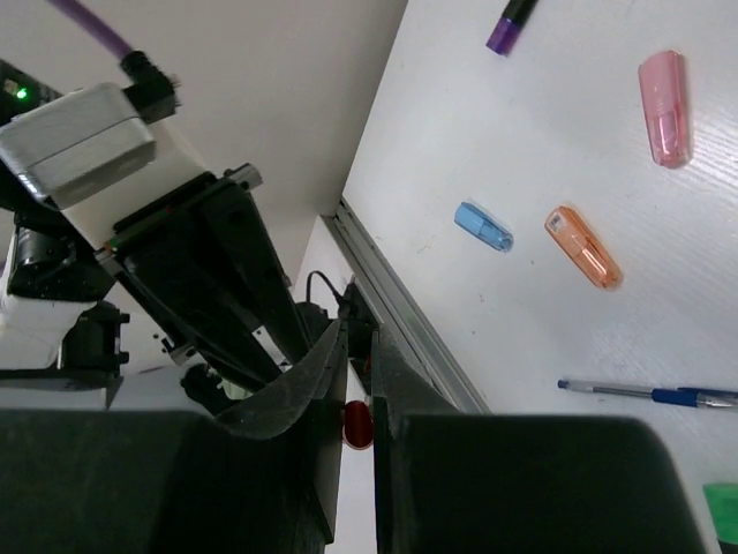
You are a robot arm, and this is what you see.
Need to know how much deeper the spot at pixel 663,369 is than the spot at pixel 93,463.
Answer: 303 millimeters.
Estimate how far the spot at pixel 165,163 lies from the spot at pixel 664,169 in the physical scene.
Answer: 343 millimeters.
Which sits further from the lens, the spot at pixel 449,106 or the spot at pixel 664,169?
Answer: The spot at pixel 449,106.
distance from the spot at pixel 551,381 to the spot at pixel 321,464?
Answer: 393 millimeters.
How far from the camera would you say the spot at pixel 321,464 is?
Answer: 71 millimeters.
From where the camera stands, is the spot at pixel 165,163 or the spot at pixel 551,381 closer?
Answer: The spot at pixel 165,163.
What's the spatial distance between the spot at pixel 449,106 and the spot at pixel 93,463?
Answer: 586 millimeters.
